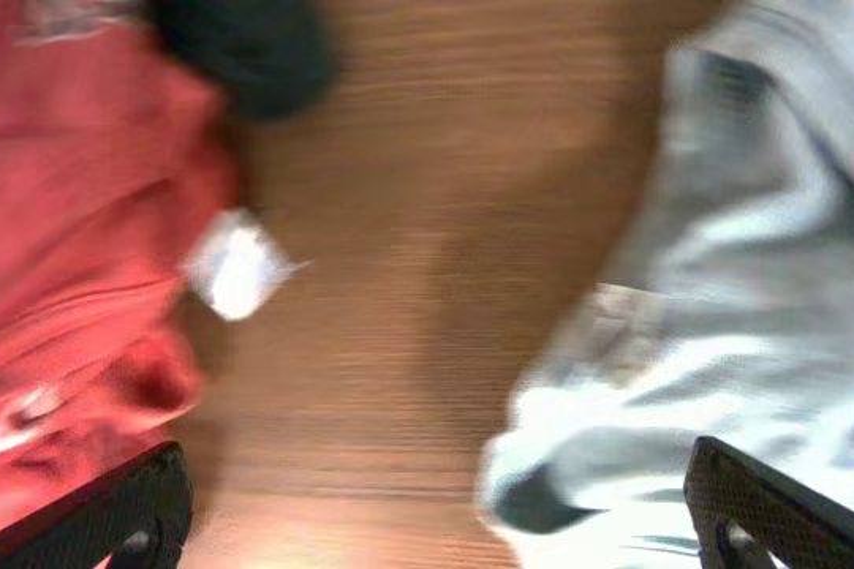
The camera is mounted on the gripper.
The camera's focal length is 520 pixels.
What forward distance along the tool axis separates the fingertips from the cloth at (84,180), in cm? 10.4
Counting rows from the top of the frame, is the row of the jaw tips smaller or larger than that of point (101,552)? smaller
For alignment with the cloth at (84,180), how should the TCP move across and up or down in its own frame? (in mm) 124 left, 27 up
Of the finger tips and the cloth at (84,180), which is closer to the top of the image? the cloth at (84,180)
